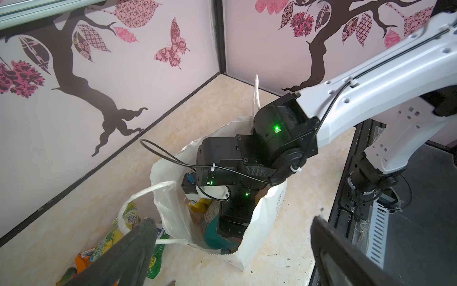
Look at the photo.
[INFO] the green packet at 156,263 camera depth: 14.6 inches
[INFO] the green packet at 156,263 left or right of hand: left
[INFO] wrist frame vert delta from the tool axis to the green packet at 156,263: down: 12.8 inches
